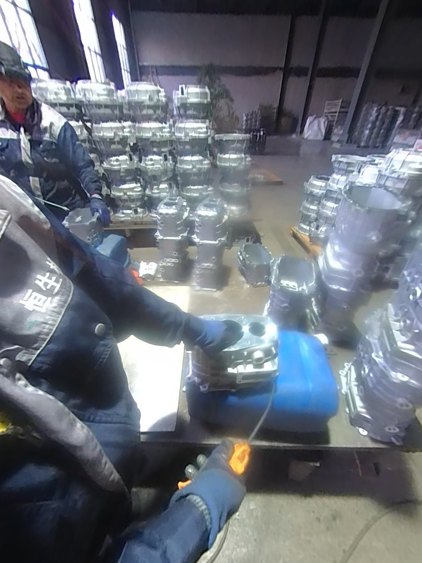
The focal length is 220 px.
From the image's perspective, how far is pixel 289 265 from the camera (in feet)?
3.621

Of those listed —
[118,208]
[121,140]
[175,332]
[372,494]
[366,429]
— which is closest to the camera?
[175,332]

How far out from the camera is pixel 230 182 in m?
2.530

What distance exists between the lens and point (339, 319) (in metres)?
1.033

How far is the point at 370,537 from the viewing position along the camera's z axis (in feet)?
2.921

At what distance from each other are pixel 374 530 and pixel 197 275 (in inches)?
54.86

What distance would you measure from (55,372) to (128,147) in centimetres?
243.7

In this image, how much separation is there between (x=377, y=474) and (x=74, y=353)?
148.1 cm

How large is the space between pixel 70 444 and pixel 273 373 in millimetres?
543

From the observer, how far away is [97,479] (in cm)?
19.1

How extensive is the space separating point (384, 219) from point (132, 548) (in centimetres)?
90.3

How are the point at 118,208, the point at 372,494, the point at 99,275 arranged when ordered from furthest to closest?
the point at 118,208 → the point at 372,494 → the point at 99,275

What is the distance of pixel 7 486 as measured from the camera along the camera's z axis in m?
0.144

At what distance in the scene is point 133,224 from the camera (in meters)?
2.591

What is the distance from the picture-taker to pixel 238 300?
1318 millimetres

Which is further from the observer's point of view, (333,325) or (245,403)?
(333,325)

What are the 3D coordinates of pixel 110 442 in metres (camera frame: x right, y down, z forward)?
(-0.102, 0.163, 0.226)

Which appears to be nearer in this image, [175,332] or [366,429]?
[175,332]

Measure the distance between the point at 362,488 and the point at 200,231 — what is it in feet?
4.663

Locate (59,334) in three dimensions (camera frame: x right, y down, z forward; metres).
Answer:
(-0.134, 0.046, 0.196)

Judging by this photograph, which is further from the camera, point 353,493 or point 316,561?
point 353,493

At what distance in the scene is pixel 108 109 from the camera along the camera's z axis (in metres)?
1.870

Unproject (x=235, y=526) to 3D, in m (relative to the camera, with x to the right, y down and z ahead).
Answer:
(0.101, 1.017, 0.927)
